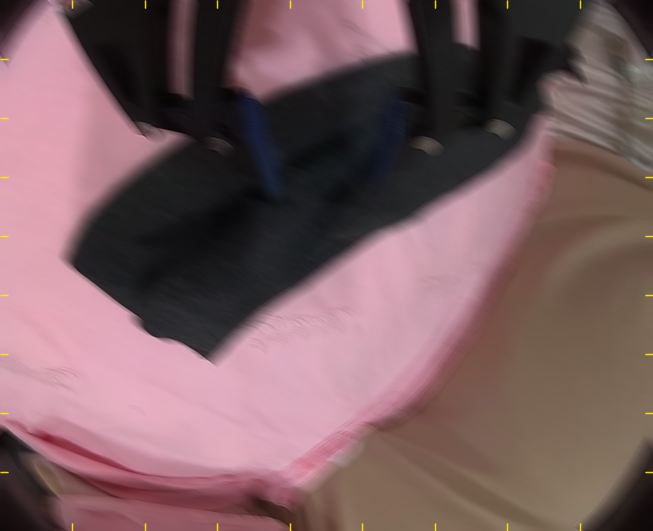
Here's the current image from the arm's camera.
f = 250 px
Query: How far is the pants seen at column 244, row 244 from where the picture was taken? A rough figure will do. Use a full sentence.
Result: The distance between the lens and the pants seen at column 244, row 244 is 5 in.
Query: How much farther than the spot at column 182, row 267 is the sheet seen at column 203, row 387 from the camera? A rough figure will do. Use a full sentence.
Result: The sheet seen at column 203, row 387 is farther from the camera than the spot at column 182, row 267 by 2 in.
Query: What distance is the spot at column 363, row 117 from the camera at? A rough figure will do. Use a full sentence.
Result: The spot at column 363, row 117 sits 6 in from the camera.
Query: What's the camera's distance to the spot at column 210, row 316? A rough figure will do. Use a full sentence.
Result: In this image, the depth of the spot at column 210, row 316 is roughly 5 in.
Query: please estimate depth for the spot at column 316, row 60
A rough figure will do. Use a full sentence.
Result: Measured from the camera, the spot at column 316, row 60 is 5 in away.
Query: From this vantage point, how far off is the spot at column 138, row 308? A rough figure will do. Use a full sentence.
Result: The spot at column 138, row 308 lies at roughly 4 in from the camera.
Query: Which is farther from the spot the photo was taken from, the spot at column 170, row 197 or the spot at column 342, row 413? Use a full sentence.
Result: In this photo, of the spot at column 170, row 197 and the spot at column 342, row 413, the more distant one is the spot at column 342, row 413.
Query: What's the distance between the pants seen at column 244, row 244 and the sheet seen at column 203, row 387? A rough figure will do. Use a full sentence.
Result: The distance from the pants seen at column 244, row 244 to the sheet seen at column 203, row 387 is 5 in.
